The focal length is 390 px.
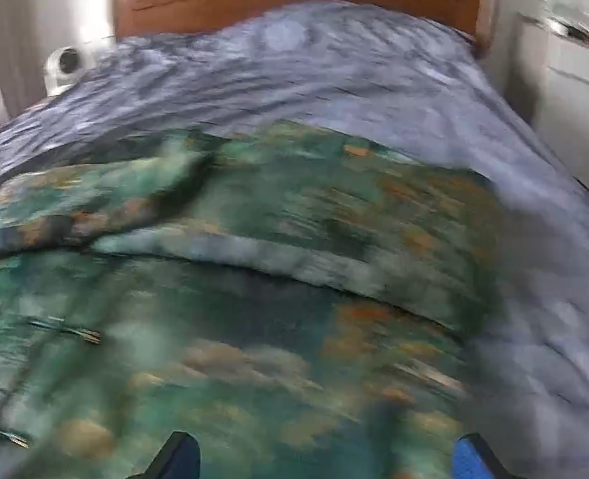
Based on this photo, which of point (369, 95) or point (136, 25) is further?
point (136, 25)

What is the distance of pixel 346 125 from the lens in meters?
0.587

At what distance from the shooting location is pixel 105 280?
0.269 metres

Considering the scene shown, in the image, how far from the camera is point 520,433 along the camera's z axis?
0.175m

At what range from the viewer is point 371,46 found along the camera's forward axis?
1.274 m

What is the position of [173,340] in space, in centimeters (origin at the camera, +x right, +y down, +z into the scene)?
(-7.0, 5.5, 20.7)

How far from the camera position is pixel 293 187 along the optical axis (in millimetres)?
351

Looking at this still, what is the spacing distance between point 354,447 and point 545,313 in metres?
0.201

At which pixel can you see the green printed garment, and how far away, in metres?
(220, 335), 0.211 metres

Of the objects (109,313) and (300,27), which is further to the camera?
(300,27)

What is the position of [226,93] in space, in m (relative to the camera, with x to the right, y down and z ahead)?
(-0.156, -0.339, 0.833)

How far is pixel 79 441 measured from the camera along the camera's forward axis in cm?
15.6

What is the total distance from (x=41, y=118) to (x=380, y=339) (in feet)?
3.988

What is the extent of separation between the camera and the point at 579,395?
18.9 centimetres

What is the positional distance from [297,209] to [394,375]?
0.549 ft

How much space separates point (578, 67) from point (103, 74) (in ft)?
6.339

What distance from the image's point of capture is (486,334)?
0.238m

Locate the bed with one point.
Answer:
[583,298]

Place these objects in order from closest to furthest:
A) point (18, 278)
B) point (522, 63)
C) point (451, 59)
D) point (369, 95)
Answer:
point (18, 278) < point (369, 95) < point (451, 59) < point (522, 63)
